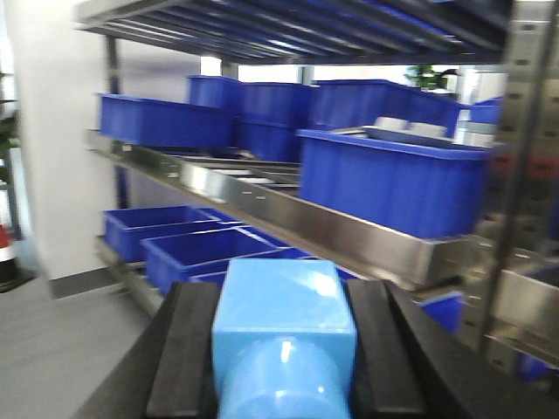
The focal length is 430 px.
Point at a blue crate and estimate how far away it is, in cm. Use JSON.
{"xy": [420, 191], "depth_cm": 74.3}
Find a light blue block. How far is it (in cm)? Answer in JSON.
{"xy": [284, 340], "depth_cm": 8.8}
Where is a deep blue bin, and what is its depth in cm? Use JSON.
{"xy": [144, 220], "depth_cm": 210.7}
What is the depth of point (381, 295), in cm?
10.5
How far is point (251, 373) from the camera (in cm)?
8.1
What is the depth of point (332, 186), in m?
0.889
